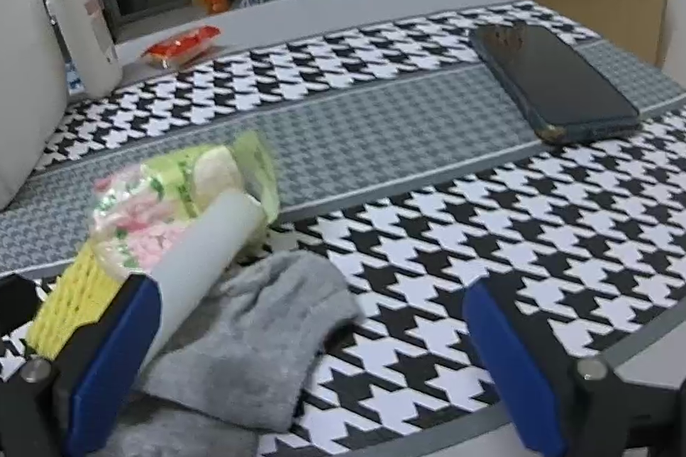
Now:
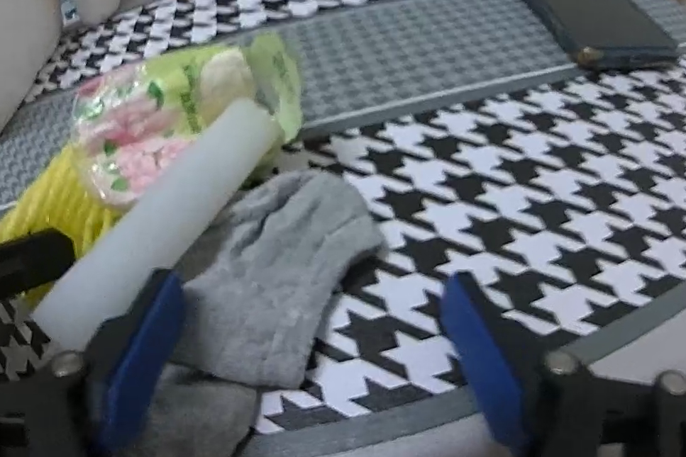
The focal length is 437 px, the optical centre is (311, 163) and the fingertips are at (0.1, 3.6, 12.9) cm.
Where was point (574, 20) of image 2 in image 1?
[541, 97]
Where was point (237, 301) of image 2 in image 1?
[237, 360]
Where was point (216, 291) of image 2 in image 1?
[218, 351]
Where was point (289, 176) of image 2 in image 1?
[280, 256]
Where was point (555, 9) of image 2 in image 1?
[524, 87]
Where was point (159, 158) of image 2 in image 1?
[162, 240]
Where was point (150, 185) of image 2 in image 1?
[156, 262]
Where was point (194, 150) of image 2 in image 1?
[191, 233]
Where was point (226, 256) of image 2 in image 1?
[227, 322]
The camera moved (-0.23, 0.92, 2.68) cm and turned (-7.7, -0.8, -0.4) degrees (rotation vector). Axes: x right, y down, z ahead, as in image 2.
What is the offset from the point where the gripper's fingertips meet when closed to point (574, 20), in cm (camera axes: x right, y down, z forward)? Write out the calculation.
In image 1: (541, 97)
Lens distortion: too large to triangulate
Estimated depth ~ 20.0 cm
Right of the camera ~ 14.6 cm
Down from the camera ~ -7.9 cm
Offset = (right, down, depth) - fingertips = (14.6, -7.9, 20.0) - (0.1, 3.6, 12.9) = (14.5, -11.5, 7.1) cm
Would closing now pinch that exact spot? no
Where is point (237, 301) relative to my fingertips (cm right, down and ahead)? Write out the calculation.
In image 1: (237, 360)
Lens distortion: too large to triangulate
Estimated depth ~ 11.9 cm
Right of the camera ~ -2.1 cm
Down from the camera ~ 4.0 cm
Offset = (right, down, depth) - fingertips = (-2.1, 4.0, 11.9) - (0.1, 3.6, 12.9) = (-2.2, 0.4, -1.0) cm
Would closing now pinch that exact spot? maybe
